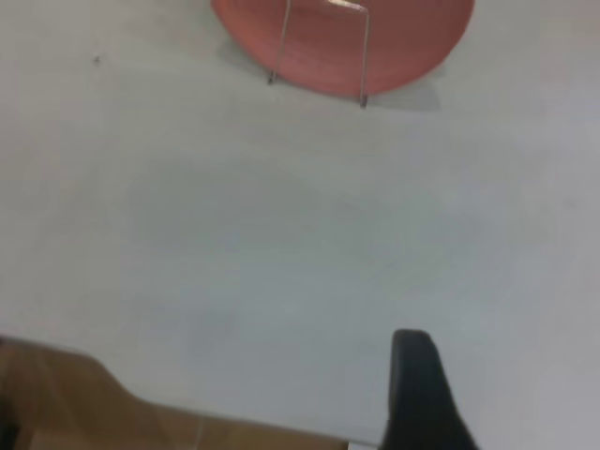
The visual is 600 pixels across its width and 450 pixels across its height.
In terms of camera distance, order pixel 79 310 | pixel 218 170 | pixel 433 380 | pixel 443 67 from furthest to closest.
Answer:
1. pixel 443 67
2. pixel 218 170
3. pixel 79 310
4. pixel 433 380

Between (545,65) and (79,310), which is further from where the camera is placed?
(545,65)

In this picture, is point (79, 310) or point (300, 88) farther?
point (300, 88)

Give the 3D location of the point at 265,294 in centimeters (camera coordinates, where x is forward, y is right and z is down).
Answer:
(42.8, -2.2, 4.9)

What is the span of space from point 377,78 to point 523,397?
27.7cm

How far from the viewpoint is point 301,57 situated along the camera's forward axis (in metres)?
0.49

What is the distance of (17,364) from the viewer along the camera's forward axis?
0.40 meters

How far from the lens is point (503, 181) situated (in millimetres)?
479

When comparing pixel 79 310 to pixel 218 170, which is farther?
pixel 218 170

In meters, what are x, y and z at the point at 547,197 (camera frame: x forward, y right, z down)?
(0.476, 0.209, -0.027)

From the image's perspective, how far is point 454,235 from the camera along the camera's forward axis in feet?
1.50

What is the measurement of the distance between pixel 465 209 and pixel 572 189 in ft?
0.31

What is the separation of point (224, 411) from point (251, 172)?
18.8cm

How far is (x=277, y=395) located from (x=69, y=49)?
347 mm

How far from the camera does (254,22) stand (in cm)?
47.8

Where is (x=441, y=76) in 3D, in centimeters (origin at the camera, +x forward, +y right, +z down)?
(51.8, 13.2, -13.9)

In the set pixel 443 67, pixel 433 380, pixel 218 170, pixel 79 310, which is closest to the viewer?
pixel 433 380

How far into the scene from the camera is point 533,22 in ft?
1.80

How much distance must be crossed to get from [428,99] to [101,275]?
31.2cm

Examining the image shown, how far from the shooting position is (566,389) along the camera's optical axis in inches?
16.29

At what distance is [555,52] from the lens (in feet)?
1.76

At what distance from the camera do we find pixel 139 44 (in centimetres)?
51.1

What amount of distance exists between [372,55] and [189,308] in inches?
10.22
